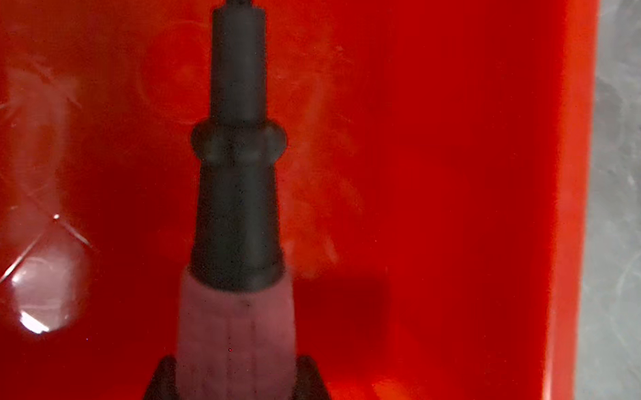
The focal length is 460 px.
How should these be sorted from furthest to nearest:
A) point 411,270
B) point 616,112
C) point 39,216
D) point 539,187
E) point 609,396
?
point 609,396 → point 616,112 → point 411,270 → point 39,216 → point 539,187

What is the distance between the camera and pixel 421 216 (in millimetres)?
126

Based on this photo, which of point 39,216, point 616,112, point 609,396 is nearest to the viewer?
point 39,216

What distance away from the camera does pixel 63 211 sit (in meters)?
0.111

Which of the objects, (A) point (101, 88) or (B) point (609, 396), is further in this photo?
(B) point (609, 396)

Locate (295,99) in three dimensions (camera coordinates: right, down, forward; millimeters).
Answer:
(-7, -26, 124)

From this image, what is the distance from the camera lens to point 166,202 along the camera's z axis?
12.0 centimetres

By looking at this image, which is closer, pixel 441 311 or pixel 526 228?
pixel 526 228

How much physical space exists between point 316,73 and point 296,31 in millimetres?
12

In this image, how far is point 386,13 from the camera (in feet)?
0.410

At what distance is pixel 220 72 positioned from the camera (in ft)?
0.230

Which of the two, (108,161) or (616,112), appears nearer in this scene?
(108,161)

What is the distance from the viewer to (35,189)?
0.108 meters

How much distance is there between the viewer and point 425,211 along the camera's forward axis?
4.84 inches

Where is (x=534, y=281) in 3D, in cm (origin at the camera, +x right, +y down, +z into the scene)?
(3.8, 1.3, 9.4)

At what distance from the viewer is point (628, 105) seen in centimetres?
16.4

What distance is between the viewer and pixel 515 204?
0.095 meters

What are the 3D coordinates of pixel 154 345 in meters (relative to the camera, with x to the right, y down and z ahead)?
(-0.046, 0.037, 0.128)

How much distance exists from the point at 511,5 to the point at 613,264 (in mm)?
121

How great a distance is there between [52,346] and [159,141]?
0.190 feet

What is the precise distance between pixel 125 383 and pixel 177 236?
0.040m

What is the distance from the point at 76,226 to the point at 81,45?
0.044 m

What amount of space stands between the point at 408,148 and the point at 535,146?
0.137 feet
